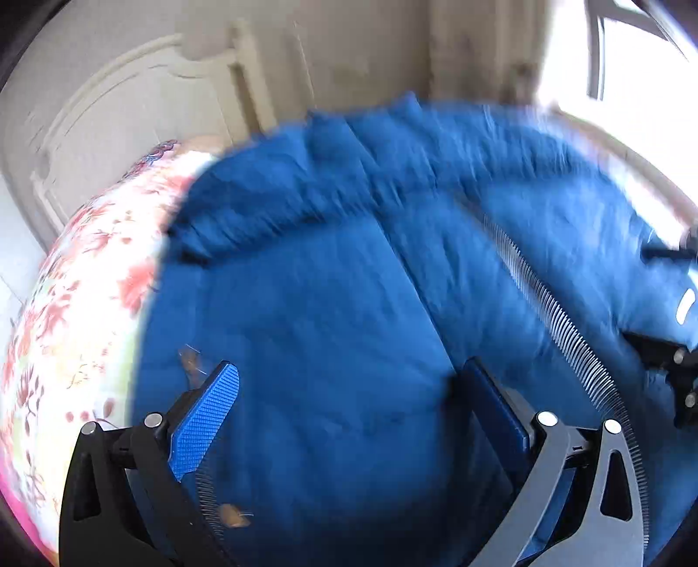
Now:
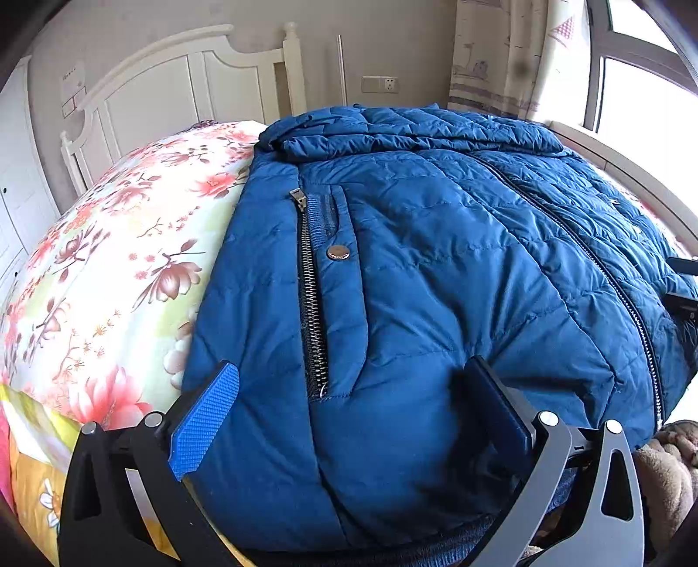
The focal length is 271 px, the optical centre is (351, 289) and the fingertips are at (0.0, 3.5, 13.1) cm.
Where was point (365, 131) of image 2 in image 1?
[292, 190]
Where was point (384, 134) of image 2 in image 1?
[320, 189]
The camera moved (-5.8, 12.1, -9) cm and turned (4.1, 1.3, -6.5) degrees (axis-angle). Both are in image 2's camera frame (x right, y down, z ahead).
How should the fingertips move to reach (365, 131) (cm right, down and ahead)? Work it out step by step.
In image 1: (292, 190)
Lens distortion: too large to triangulate
Depth: about 27.9 cm
Right of the camera: about 1.7 cm
Down from the camera: about -18.5 cm
From the fingertips = (right, down, depth) - fingertips = (1.7, -18.5, 27.9) - (0.0, 3.5, 13.1) = (1.7, -22.0, 14.8) cm
Between the fingers? no
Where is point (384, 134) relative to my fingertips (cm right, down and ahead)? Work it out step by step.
In image 1: (320, 189)
Lens distortion: too large to triangulate
Depth: about 28.1 cm
Right of the camera: about 3.9 cm
Down from the camera: about -18.4 cm
From the fingertips = (right, down, depth) - fingertips = (3.9, -18.4, 28.1) - (0.0, 3.5, 13.1) = (3.9, -21.9, 15.0) cm
Between the fingers? no
